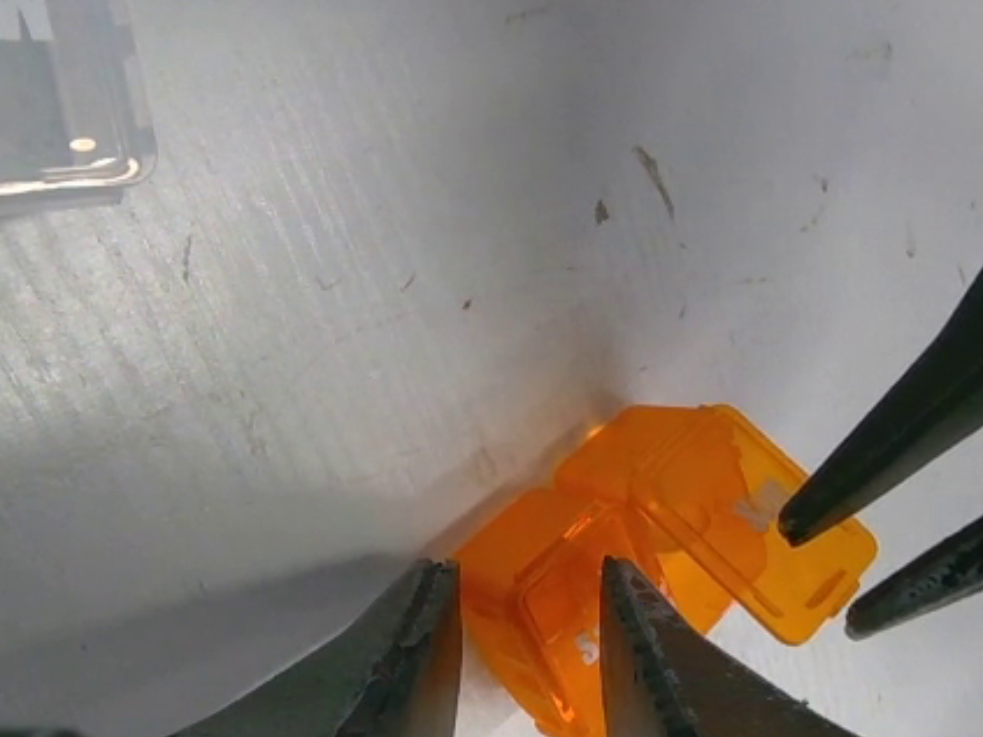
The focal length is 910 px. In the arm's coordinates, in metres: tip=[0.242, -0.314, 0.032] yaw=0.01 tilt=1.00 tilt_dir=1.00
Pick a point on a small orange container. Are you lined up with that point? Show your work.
Small orange container: at (677, 491)
Going straight down, the gripper lands at: (526, 577)
Error right in the picture ~ 0.022 m
Error up in the picture ~ 0.014 m
Picture right, in the arm's axes = (cos(yaw), sin(yaw)) = (cos(0.01), sin(0.01)) = (1.000, 0.010)
Picture up, in the arm's axes = (-sin(yaw), cos(yaw)) = (-0.010, 1.000)
Move = error right * picture right + error up * picture up = 0.022 * (1.000, 0.010) + 0.014 * (-0.010, 1.000) = (0.022, 0.014) m
Goal = tip + move = (0.242, -0.314) + (0.022, 0.014) = (0.264, -0.300) m
Length of the move = sqrt(0.022**2 + 0.014**2) = 0.026 m
Lined up (within 0.02 m)? 0.026 >= 0.02, so no
